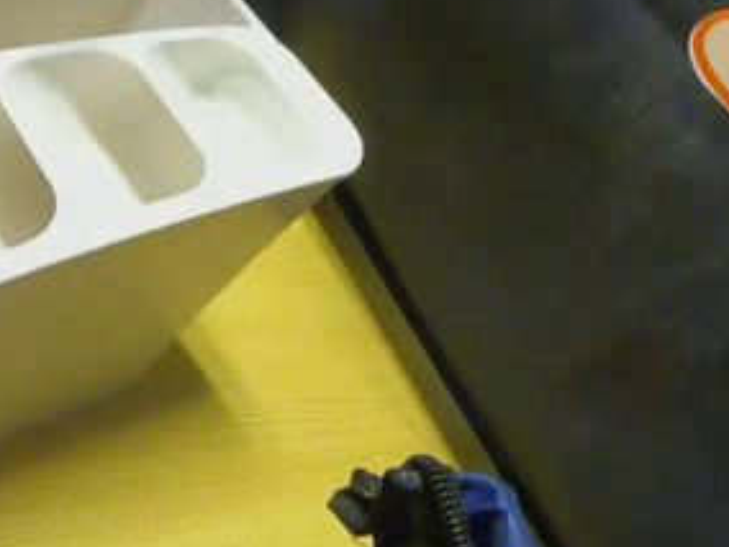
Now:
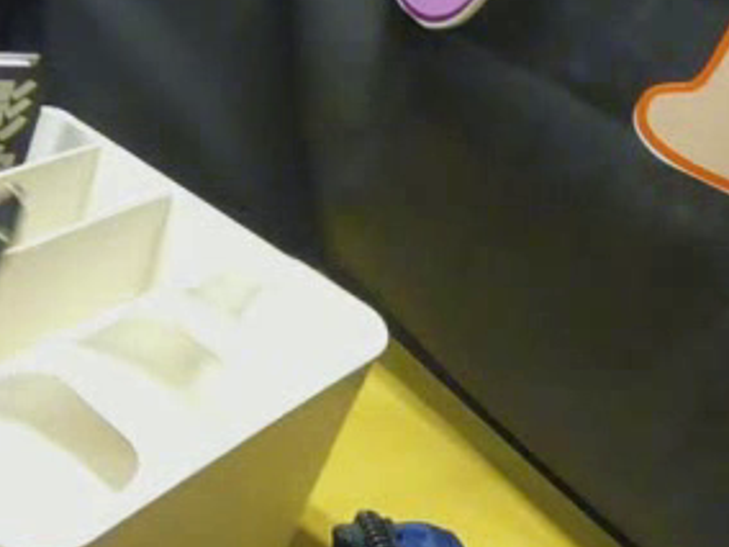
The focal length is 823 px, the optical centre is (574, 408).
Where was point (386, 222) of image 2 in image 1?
[365, 48]
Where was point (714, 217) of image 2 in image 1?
[727, 156]
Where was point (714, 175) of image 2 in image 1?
out of view
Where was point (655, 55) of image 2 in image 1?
out of view
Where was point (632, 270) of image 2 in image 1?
[611, 183]
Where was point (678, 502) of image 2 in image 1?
[559, 427]
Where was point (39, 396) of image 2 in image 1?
out of view
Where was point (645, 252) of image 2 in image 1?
[633, 170]
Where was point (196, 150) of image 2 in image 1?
out of view
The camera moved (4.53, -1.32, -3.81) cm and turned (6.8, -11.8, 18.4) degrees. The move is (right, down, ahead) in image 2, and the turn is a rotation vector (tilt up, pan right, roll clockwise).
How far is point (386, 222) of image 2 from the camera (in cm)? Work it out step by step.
Same point in image 1: (365, 48)
Lens distortion: too large to triangulate
Estimated depth ≈ 69.0 cm
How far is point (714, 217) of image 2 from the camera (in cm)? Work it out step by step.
Same point in image 1: (727, 156)
Lens distortion: too large to triangulate
Estimated depth ≈ 50.3 cm
